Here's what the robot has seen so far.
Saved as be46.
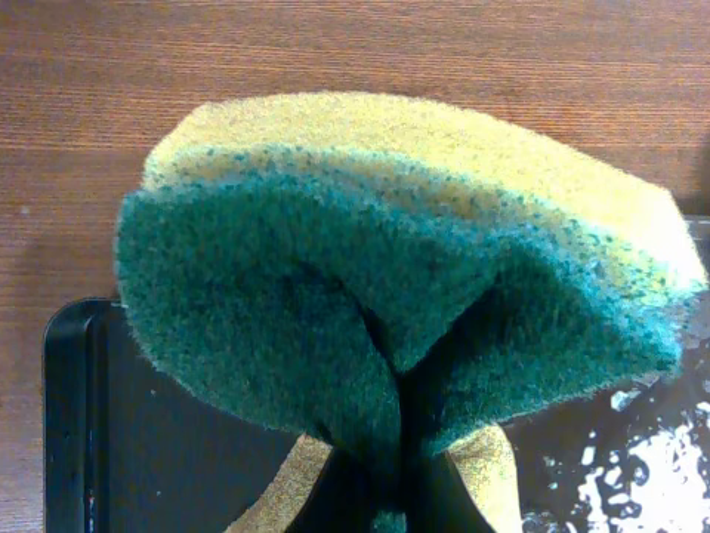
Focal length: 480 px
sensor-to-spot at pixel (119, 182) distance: 0.31 meters
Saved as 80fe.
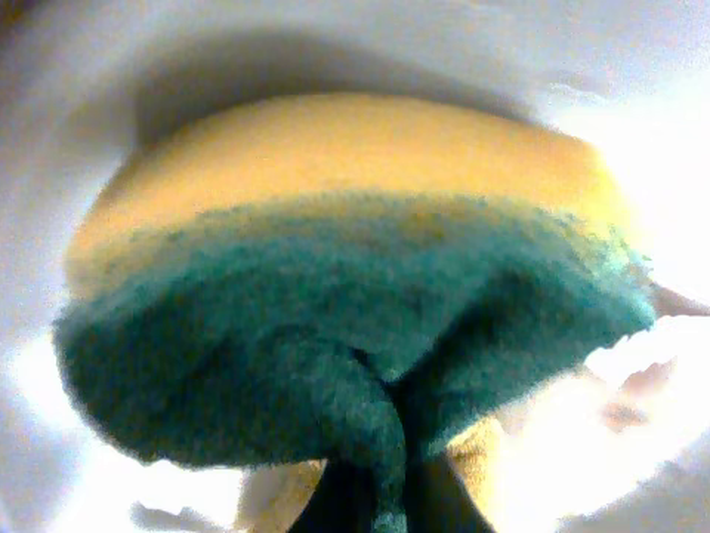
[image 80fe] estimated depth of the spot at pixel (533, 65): 0.07 meters
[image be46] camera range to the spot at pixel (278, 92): 0.32 meters
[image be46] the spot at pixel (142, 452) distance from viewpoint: 0.32 meters
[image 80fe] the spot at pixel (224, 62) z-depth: 0.07 meters
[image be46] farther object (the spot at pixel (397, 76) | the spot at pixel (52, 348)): the spot at pixel (397, 76)
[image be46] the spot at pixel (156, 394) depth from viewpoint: 0.31 meters
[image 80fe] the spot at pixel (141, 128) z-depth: 0.07 meters
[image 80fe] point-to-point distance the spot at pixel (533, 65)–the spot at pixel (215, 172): 0.05 meters
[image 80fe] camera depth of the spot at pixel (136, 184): 0.07 meters
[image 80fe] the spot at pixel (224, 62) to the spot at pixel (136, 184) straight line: 0.02 meters
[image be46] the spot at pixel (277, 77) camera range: 0.31 meters
